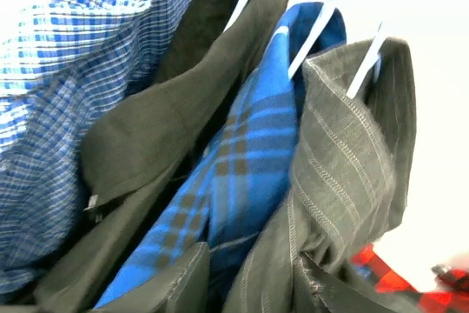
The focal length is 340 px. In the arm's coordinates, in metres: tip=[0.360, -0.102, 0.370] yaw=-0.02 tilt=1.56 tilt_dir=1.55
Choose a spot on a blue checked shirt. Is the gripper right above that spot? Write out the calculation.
Blue checked shirt: pixel (231, 194)
Spot straight below the gripper: (244, 251)
Offset right in the picture ~ -0.009 m
Offset up in the picture ~ 0.025 m
Picture right, in the arm's axes = (cos(yaw), sin(yaw)) = (cos(-0.02), sin(-0.02)) = (1.000, -0.020)
Picture up, in the arm's axes = (-sin(yaw), cos(yaw)) = (0.020, 1.000)
Move = offset right * picture right + offset up * picture up = -0.009 * (1.000, -0.020) + 0.025 * (0.020, 1.000) = (-0.008, 0.025) m
Goal = tip + move = (0.360, -0.102) + (-0.008, 0.025) = (0.352, -0.077) m
Distance to move = sqrt((-0.008)**2 + 0.025**2) = 0.026 m
Lined up (within 0.02 m)? 0.026 >= 0.02, so no
